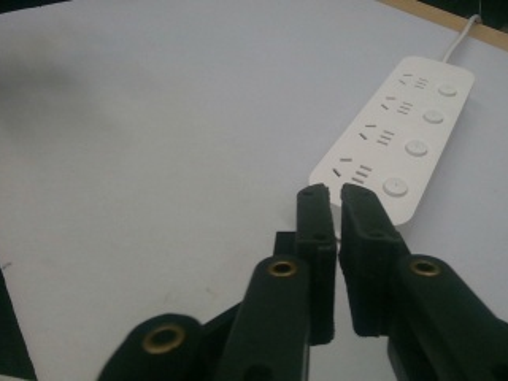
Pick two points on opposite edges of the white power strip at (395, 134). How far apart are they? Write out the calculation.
Actual size ≈ 6.4 cm
Edges: (357, 117), (439, 155)
Size in the image = √((439 - 357)² + (155 - 117)²) = 90 px
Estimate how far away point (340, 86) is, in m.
0.340
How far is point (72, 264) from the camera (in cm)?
20.4
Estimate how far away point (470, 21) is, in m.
0.440
